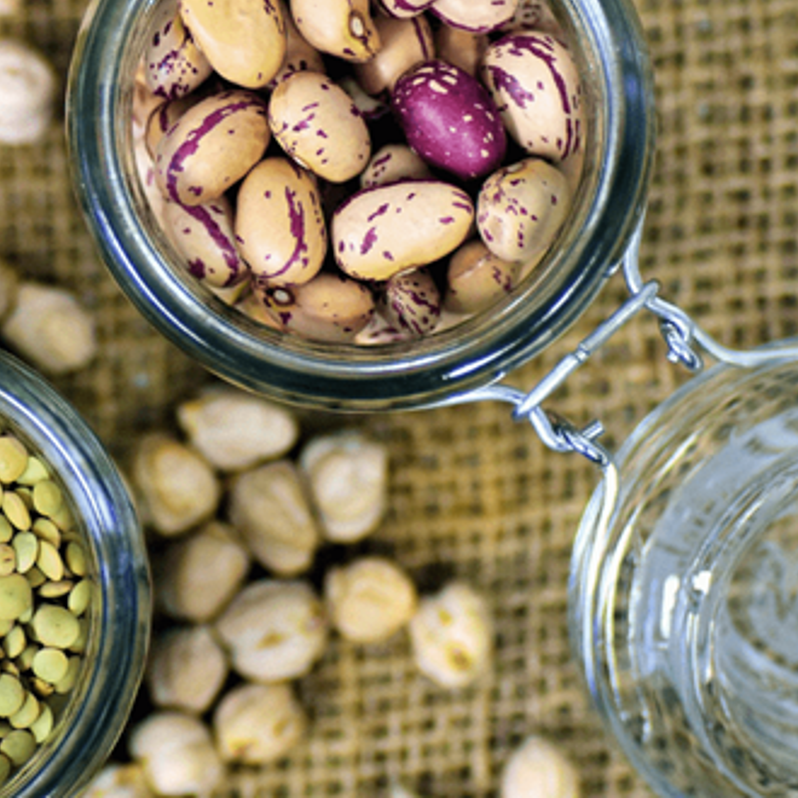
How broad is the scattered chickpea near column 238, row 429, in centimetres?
About 1 cm.
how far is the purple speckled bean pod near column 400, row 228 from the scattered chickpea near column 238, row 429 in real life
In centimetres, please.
Roughly 5 cm in a straight line.
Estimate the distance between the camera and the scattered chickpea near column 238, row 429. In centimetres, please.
Approximately 23 cm.
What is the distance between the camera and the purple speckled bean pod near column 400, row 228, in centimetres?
Maybe 18 cm.
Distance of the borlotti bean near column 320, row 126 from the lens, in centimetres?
18 cm or so.
